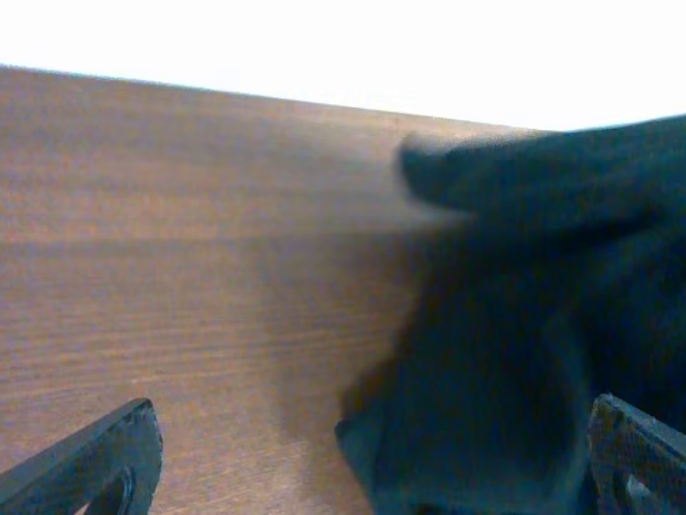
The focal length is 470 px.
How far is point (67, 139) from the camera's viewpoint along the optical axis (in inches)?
13.84

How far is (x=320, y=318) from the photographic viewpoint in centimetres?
35.8

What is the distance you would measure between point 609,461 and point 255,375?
266 mm

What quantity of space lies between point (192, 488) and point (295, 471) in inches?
2.47

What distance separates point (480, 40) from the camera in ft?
1.411

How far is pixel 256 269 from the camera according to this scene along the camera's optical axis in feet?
1.173

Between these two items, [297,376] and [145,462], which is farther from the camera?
[297,376]

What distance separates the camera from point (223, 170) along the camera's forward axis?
0.386 metres

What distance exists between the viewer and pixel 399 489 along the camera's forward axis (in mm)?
301

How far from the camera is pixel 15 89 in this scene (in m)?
0.355

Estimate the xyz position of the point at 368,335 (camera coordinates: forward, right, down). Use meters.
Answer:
(0.365, 0.020, 0.061)

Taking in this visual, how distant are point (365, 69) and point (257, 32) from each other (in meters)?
0.106

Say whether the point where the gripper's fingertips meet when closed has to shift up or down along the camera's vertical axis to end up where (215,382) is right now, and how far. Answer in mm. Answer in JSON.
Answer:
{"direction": "down", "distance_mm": 48}

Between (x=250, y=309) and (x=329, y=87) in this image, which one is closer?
(x=250, y=309)

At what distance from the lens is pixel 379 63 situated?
1.419 ft

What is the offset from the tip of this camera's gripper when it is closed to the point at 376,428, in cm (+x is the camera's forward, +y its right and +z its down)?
(23.1, 1.8, 8.7)

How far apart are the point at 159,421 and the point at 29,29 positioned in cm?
28.7

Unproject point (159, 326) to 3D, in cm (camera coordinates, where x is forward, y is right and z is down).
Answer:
(31.5, -12.1, 4.6)

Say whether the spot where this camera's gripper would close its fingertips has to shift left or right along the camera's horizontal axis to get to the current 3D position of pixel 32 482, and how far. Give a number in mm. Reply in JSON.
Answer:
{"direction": "left", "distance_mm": 48}

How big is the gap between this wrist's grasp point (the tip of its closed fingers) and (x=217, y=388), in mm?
238

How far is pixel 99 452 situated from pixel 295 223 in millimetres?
315

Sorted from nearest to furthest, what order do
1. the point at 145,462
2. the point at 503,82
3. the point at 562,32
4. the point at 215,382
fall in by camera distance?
the point at 145,462 < the point at 215,382 < the point at 562,32 < the point at 503,82

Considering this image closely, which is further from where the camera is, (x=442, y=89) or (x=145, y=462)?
(x=442, y=89)

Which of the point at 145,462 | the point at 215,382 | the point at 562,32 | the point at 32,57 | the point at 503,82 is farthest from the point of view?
the point at 503,82

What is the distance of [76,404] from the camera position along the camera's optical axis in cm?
28.0

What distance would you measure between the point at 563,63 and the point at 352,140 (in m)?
0.250

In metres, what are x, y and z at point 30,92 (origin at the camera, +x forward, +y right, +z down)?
(0.358, -0.230, -0.122)
